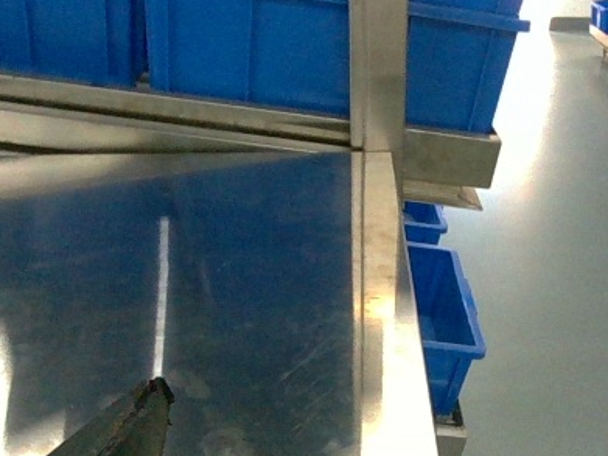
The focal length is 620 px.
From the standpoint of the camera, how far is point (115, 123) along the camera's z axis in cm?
77.7

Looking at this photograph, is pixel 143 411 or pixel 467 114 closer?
pixel 143 411

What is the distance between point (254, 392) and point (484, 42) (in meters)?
0.555

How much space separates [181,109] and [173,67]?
0.195 feet

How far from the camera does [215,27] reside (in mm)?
781

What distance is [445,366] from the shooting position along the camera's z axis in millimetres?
1053

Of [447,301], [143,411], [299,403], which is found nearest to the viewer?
[143,411]

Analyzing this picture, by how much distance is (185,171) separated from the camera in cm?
71.8

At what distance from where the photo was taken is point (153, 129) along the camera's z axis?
0.777 metres

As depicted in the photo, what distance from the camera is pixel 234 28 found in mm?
778

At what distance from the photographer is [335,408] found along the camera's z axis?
0.382 metres

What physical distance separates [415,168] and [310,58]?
19.6cm

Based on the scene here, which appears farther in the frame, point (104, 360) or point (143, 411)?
point (104, 360)

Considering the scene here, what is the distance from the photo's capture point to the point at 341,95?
805 millimetres

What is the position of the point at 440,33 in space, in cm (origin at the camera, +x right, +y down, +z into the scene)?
(16.9, -23.9, 76.2)

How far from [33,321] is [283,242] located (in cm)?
21.5

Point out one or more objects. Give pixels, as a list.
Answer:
- floor (599,274)

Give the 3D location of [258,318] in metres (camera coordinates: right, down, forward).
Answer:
(-0.033, 0.068, 0.470)
